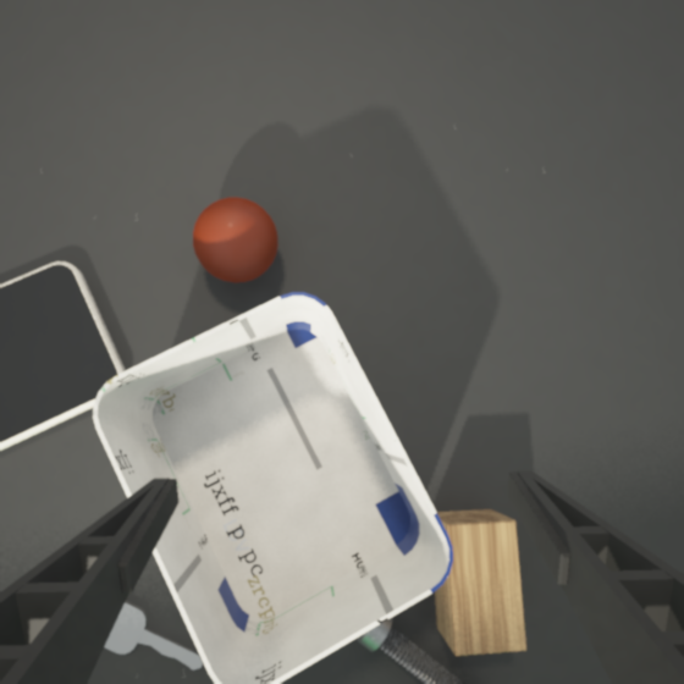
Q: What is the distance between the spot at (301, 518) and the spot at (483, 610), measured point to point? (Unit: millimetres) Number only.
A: 96
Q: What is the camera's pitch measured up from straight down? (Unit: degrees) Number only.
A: 10
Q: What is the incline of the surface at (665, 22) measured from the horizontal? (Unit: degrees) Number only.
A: 0
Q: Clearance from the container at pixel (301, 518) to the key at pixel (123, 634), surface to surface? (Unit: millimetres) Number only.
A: 27
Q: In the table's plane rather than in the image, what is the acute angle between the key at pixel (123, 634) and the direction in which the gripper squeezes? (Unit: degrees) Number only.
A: 26
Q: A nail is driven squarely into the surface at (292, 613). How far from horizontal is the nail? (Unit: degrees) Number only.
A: 0
